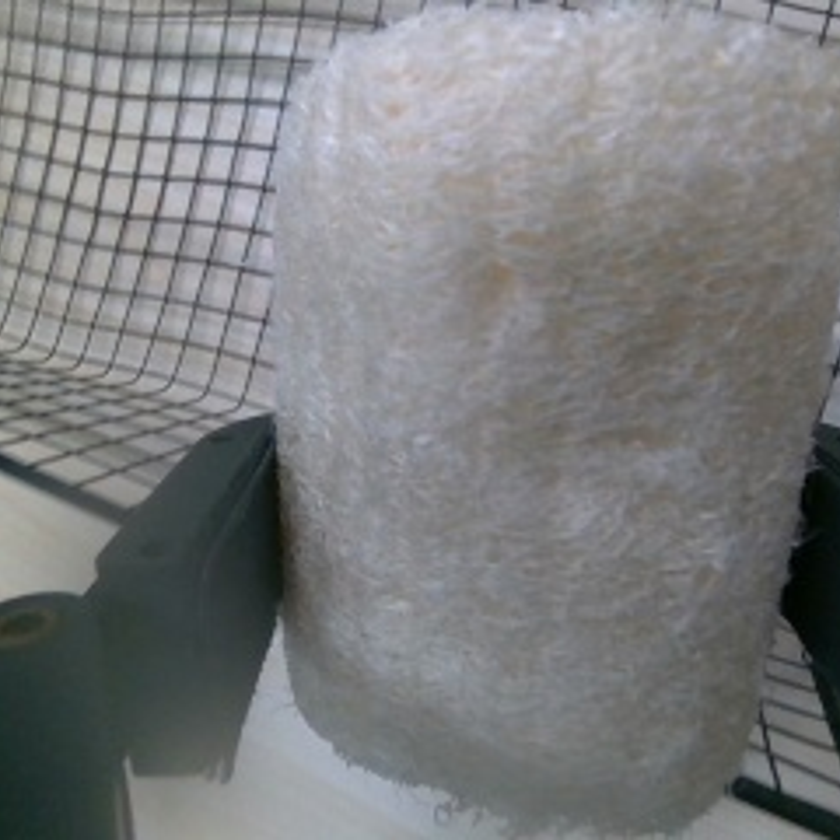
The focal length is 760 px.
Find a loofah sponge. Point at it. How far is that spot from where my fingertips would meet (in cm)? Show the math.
Where the fingertips would meet: pixel (517, 463), depth ≈ 11.2 cm
Loofah sponge: pixel (565, 173), depth ≈ 5.9 cm
Forward = object depth - fingertip depth = 5.9 - 11.2 = -5.3 cm
Right of the fingertips ≈ 0.0 cm
Down from the fingertips ≈ -2.6 cm
Straight-line distance = sqrt(forward^2 + right^2 + down^2) = sqrt((-5.3)^2 + 0.0^2 + (-2.6)^2) = 5.9 cm
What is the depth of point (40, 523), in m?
0.267
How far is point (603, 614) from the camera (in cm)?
7.2
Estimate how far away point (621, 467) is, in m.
0.068
